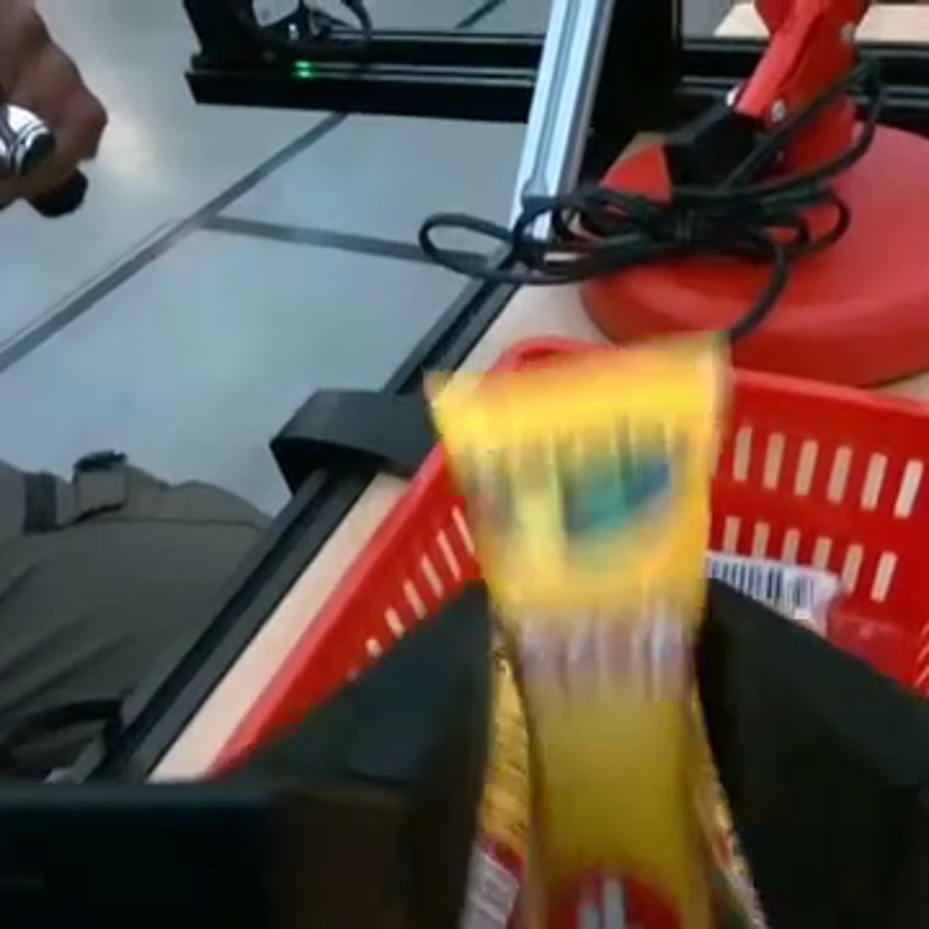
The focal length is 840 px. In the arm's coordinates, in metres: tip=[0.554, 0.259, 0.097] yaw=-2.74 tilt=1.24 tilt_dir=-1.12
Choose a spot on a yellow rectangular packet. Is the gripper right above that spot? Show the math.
Yellow rectangular packet: at (602, 620)
Where the gripper would land: (591, 613)
Offset right in the picture ≈ 0.002 m
Offset up in the picture ≈ -0.012 m
Picture right, in the arm's axes = (cos(yaw), sin(yaw)) = (cos(-2.74), sin(-2.74)) = (-0.920, -0.391)
Picture up, in the arm's axes = (-sin(yaw), cos(yaw)) = (0.391, -0.920)
Move = offset right · picture right + offset up · picture up = 0.002 · (-0.920, -0.391) + (-0.012) · (0.391, -0.920) = (-0.007, 0.010) m
Target = tip + move = (0.554, 0.259) + (-0.007, 0.010) = (0.547, 0.269) m
Length of the move = √((-0.007)² + 0.010²) = 0.012 m
Lined up (within 0.02 m)? 0.012 < 0.02, so yes
